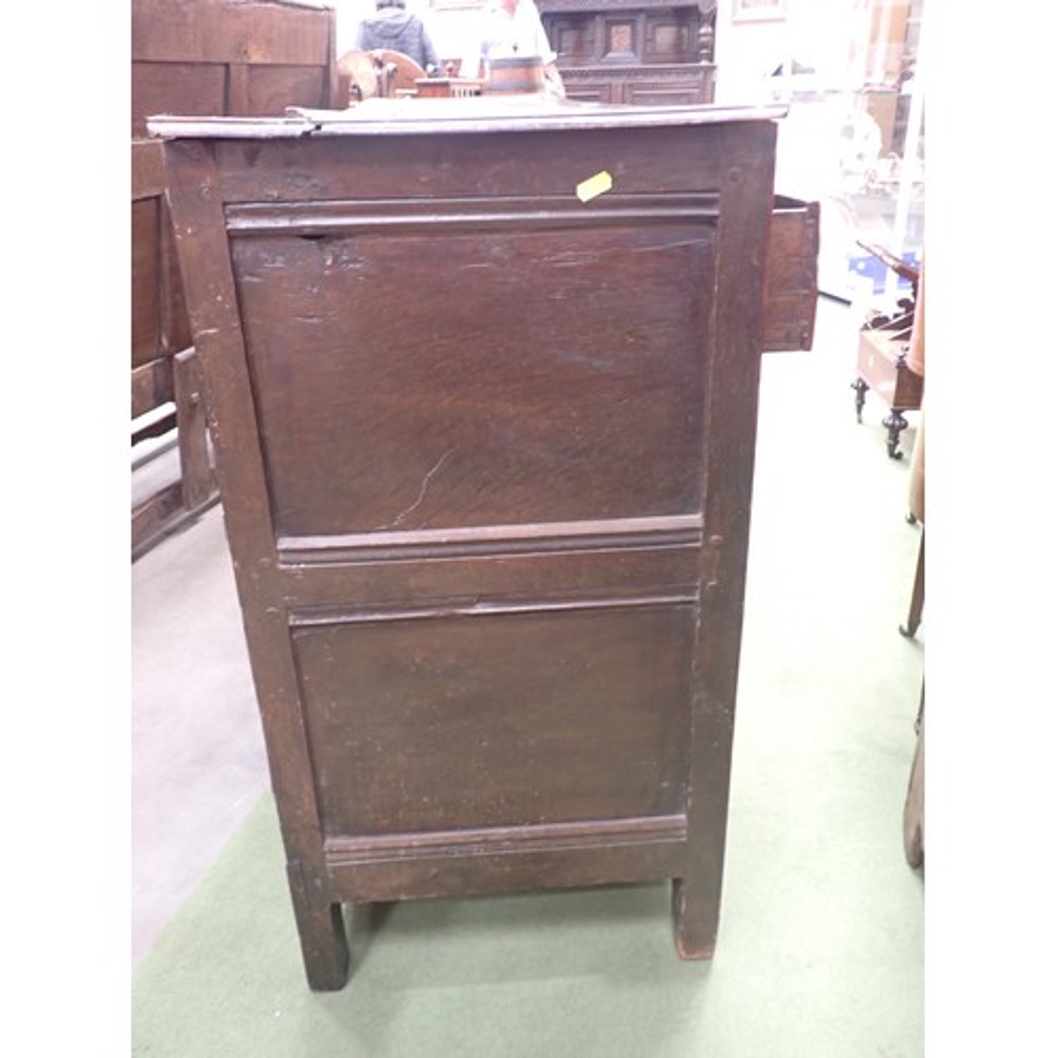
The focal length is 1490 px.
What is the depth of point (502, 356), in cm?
139.2
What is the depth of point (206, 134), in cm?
127.7
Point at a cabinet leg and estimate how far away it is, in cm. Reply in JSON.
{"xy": [320, 938], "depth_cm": 166.0}
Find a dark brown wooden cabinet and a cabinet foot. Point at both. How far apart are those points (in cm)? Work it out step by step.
Dark brown wooden cabinet: at (489, 485), depth ~ 144.2 cm
Cabinet foot: at (695, 919), depth ~ 169.3 cm
Gap across the image ~ 53.7 cm
Depth gap = 169.3 - 144.2 = 25.1 cm
Distance = sqrt(gap across the image**2 + depth gap**2) = sqrt(53.7**2 + 25.1**2) = 59.3 cm
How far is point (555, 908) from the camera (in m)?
1.81
